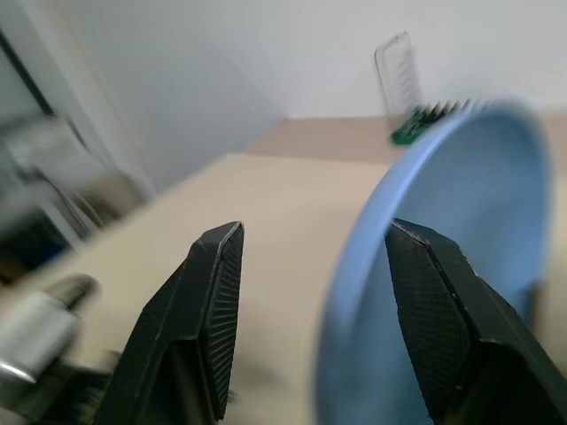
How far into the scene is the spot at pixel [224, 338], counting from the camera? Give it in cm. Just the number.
7.1
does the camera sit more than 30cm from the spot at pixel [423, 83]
Yes.
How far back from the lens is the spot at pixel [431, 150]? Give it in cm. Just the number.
10.0
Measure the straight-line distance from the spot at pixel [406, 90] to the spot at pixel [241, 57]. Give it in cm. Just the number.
40.2
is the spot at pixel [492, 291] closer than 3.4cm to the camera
No.
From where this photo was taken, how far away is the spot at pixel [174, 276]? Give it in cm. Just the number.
7.0
